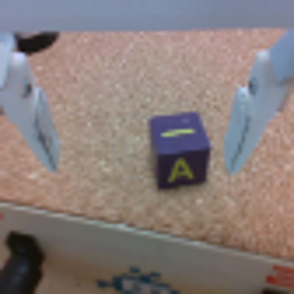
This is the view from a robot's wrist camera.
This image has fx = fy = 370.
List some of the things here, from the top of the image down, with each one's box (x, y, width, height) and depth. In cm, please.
- black round object: [14, 32, 46, 24]; 35.5 cm
- purple letter cube: [150, 112, 60, 77]; 22.9 cm
- black plastic part: [0, 231, 46, 63]; 28.1 cm

